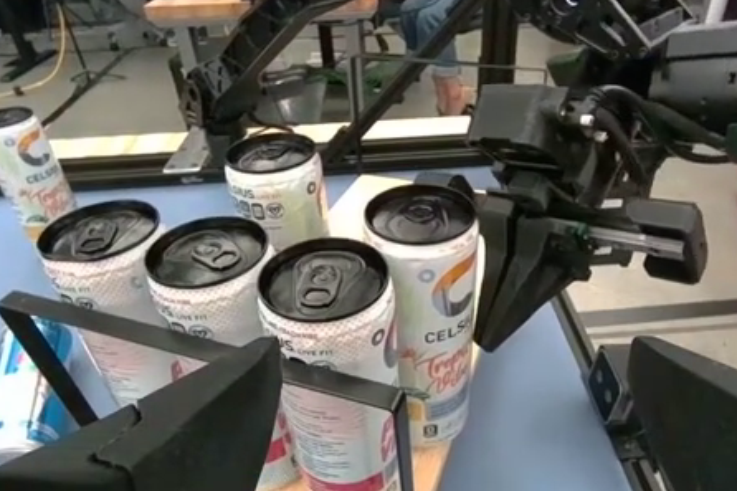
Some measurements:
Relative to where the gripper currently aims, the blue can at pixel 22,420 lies 26.7 cm left and 16.0 cm down.
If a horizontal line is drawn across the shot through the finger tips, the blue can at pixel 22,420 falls below it.
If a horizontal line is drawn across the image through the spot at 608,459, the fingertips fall above it.
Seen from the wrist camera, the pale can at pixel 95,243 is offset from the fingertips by 15.5 cm left.
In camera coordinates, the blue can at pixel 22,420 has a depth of 35.1 cm.
